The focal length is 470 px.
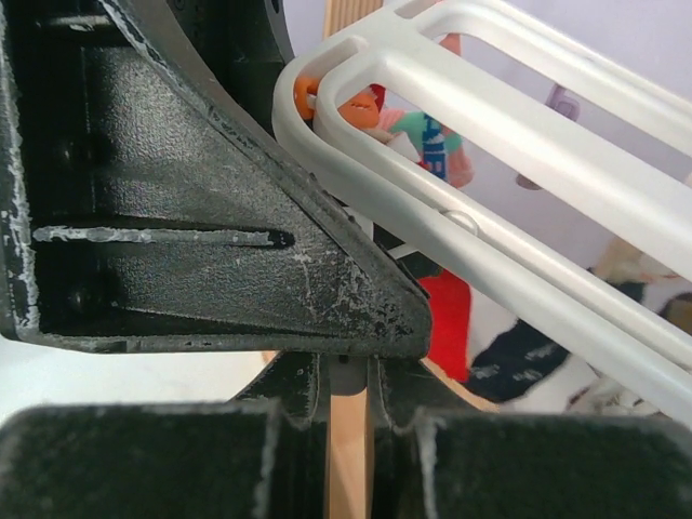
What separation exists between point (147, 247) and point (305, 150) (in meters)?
0.058

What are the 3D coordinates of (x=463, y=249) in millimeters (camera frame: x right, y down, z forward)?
(34, -3, 133)

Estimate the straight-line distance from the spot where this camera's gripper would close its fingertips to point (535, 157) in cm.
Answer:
8.1

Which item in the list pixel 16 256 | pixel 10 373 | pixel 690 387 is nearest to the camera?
pixel 16 256

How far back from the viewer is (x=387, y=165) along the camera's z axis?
5.54 inches

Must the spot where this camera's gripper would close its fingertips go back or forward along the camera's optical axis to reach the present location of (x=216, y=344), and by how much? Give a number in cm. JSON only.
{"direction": "back", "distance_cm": 5.4}

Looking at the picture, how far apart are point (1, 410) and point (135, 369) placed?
5.63 inches

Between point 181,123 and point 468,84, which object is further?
point 468,84

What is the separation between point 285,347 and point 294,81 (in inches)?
3.52

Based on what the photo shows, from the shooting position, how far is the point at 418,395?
7.9 cm

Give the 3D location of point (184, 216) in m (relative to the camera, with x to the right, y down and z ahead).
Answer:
(-0.033, -0.009, 0.097)

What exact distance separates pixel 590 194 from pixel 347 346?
10.5 centimetres

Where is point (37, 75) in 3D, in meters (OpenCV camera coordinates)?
(-0.058, -0.035, 0.088)

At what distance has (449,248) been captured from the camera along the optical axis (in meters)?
0.135

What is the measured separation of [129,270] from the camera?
0.328 ft

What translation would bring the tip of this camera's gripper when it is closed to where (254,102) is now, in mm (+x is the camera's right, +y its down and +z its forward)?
(-33, -70, 9)

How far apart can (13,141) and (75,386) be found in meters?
0.555

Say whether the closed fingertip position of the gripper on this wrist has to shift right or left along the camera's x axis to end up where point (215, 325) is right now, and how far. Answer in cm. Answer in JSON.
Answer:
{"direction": "left", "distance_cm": 2.9}

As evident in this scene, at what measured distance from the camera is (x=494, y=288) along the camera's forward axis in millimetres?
134

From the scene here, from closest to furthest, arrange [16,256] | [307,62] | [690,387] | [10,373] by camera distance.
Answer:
1. [16,256]
2. [690,387]
3. [307,62]
4. [10,373]

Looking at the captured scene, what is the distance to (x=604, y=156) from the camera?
0.154 m

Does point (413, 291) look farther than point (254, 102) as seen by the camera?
No

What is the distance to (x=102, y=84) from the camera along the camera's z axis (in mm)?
94

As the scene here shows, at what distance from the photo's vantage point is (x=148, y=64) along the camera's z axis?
0.088 metres

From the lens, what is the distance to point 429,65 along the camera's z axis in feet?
0.534

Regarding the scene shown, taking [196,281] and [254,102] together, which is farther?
[254,102]
